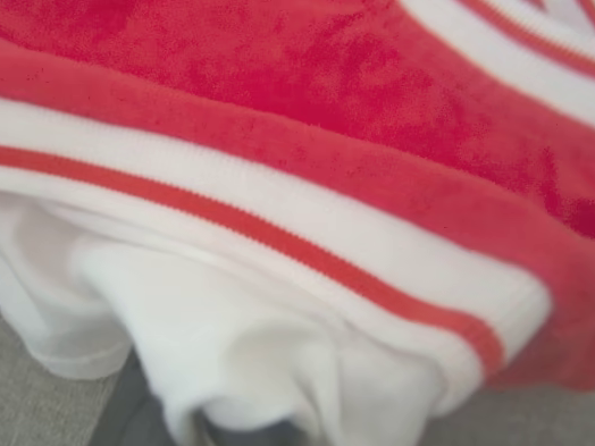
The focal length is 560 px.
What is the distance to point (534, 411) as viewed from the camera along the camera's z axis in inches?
4.67

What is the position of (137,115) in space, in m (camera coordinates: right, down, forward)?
(-0.028, -0.019, 0.097)

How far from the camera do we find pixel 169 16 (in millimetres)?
121

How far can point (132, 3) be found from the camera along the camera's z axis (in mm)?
123

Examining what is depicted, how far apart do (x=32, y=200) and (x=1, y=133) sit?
1.4cm

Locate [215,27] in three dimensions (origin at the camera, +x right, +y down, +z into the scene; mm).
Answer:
(-18, -42, 117)

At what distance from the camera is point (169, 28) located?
0.12 m

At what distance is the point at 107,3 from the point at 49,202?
0.180ft

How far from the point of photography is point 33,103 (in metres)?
0.10

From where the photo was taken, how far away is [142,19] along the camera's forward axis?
0.12 metres

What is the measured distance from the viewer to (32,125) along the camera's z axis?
96 mm

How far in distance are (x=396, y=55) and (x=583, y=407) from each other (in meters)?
0.08

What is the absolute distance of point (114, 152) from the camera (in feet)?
0.31

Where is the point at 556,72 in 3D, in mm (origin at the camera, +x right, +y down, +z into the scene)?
(46, -27, 107)

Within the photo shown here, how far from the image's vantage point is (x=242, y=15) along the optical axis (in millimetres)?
117

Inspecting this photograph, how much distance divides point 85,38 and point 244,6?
0.120 feet
